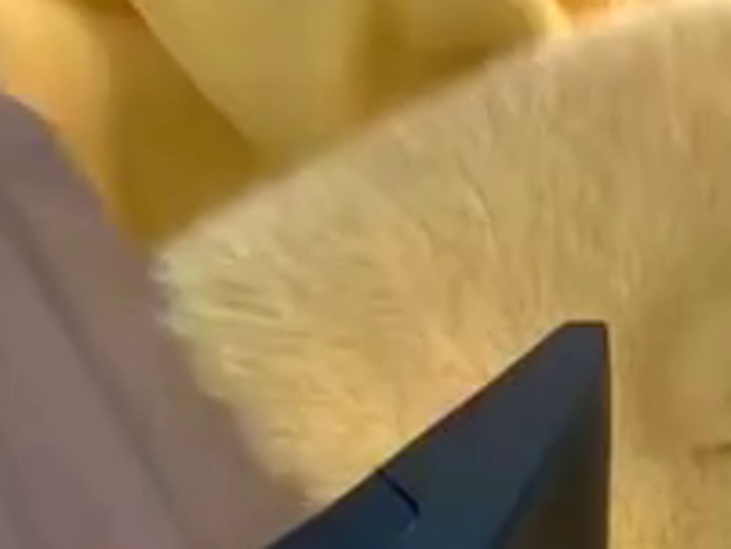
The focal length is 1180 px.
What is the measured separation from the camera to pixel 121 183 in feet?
0.655

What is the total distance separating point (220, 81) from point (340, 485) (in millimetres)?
61

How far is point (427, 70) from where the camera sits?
16.8 centimetres

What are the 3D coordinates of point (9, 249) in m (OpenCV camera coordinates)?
(-0.072, -0.006, 0.275)

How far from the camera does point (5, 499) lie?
0.267 meters

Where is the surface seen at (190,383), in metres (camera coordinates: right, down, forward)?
(-0.033, 0.022, 0.262)

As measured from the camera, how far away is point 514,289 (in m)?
0.163

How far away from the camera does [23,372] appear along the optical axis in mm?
270

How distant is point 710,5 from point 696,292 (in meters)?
0.039

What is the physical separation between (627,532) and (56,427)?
13.7cm

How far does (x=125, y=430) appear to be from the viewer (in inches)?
10.39

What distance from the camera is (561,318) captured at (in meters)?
0.164

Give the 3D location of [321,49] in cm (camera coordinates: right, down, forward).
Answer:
(-0.6, -3.2, 17.3)

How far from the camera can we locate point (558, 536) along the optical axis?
0.267 ft

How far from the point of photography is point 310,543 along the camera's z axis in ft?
0.230

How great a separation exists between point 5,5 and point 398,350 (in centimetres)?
8.1

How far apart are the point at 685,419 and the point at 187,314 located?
7.2 centimetres
